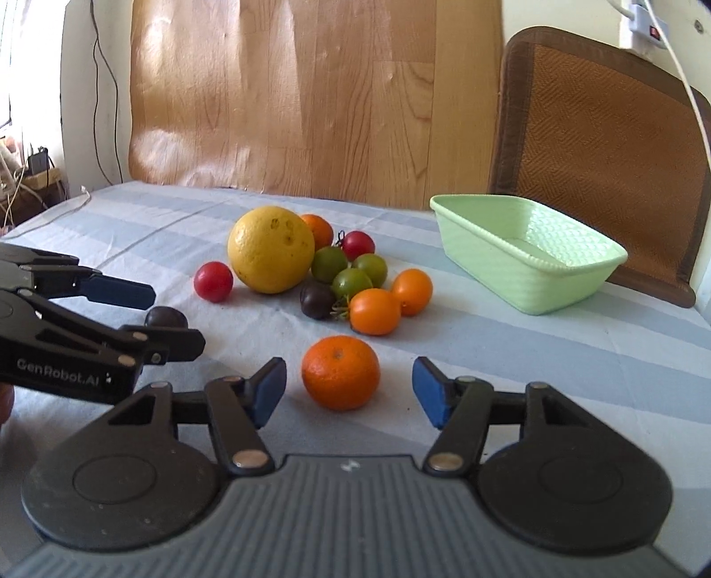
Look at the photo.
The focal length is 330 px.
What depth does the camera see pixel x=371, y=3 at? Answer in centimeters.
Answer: around 33.9 centimeters
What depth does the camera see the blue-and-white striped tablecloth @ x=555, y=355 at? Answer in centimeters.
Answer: around 19.1 centimeters
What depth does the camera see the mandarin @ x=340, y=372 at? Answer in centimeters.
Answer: around 14.3 centimeters
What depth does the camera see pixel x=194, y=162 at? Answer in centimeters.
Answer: around 56.2 centimeters
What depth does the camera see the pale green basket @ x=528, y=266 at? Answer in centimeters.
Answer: around 20.9 centimeters
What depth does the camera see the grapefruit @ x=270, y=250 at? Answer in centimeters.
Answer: around 21.3 centimeters
